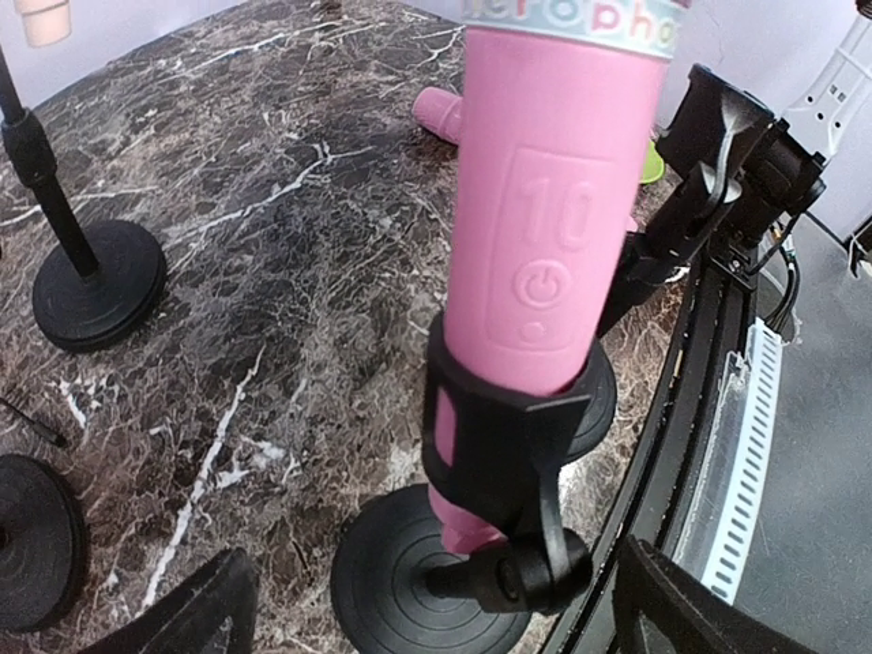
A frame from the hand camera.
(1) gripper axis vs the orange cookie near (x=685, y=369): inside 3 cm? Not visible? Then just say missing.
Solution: missing
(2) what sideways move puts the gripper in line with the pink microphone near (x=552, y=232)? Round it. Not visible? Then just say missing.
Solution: right by 2 cm
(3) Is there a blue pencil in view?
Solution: no
